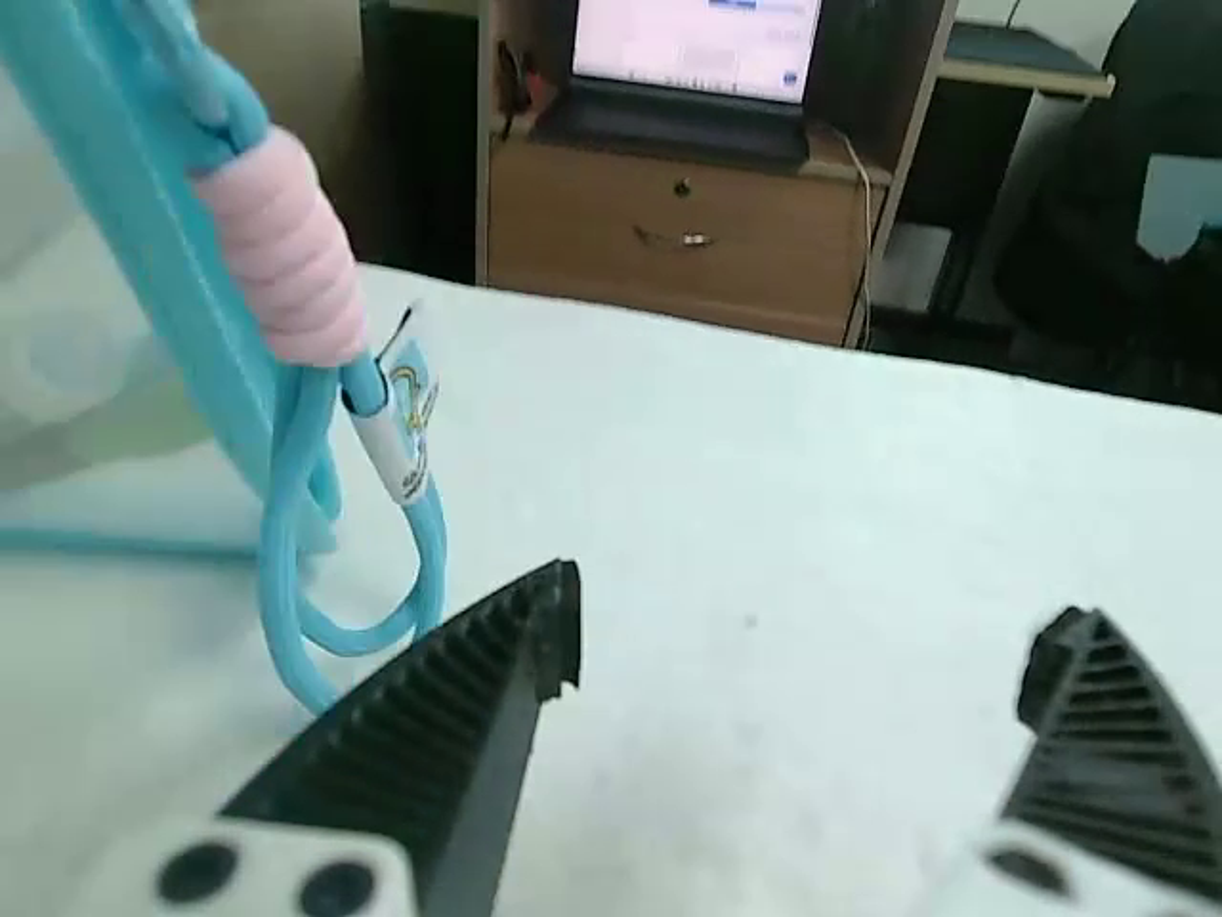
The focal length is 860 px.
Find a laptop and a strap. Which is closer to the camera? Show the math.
Laptop: at (699, 58), depth ≈ 127.1 cm
Strap: at (281, 554), depth ≈ 16.4 cm
Compare the depths: 16.4 < 127.1
Answer: strap
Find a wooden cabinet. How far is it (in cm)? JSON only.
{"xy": [671, 230], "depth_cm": 118.4}
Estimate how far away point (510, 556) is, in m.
0.249
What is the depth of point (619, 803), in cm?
18.7
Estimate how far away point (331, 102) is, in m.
1.269
